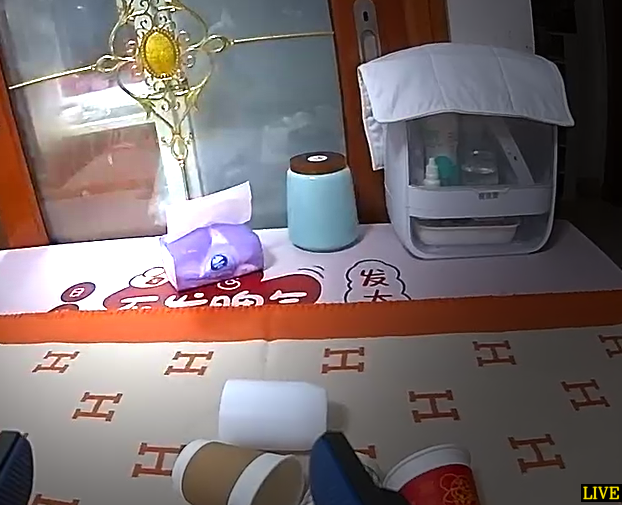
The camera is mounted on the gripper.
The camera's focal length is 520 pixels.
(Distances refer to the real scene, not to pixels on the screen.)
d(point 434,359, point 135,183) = 63.0 cm
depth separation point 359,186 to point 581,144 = 200.6 cm
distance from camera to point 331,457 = 10.5 cm
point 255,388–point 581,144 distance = 314.8 cm
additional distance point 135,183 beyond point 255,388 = 47.9 cm
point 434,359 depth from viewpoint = 53.9 cm
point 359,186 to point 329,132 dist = 10.5 cm
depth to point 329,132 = 87.7 cm
